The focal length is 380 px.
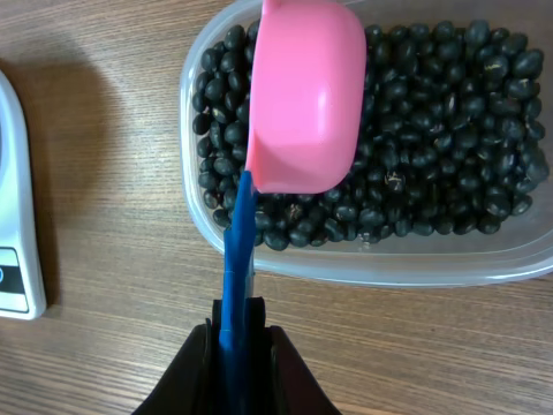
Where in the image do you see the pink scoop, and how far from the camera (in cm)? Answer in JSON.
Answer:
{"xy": [304, 93], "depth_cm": 12.4}

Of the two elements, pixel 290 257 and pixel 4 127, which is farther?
pixel 4 127

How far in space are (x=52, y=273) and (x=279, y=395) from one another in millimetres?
291

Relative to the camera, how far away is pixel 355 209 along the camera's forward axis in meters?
0.176

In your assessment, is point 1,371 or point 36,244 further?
point 1,371

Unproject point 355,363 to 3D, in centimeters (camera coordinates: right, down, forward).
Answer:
(4.7, 9.4, 22.9)

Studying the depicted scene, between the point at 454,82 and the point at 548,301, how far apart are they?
0.395 feet

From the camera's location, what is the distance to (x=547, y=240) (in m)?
0.137

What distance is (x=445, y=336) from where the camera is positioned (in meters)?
0.214

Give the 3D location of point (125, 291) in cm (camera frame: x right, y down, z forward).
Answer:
(-11.4, 6.3, 27.0)

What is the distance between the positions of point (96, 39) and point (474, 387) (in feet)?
1.066

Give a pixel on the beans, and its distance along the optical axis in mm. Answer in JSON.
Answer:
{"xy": [452, 150], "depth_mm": 178}

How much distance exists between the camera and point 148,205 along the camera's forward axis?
0.844ft

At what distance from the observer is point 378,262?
15.2 centimetres

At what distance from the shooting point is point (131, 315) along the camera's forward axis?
0.887 feet

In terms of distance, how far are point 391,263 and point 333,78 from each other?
0.240 ft

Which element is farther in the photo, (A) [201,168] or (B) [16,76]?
(B) [16,76]

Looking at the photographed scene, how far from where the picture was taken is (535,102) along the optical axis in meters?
0.161

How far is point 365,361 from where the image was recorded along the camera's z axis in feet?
0.744
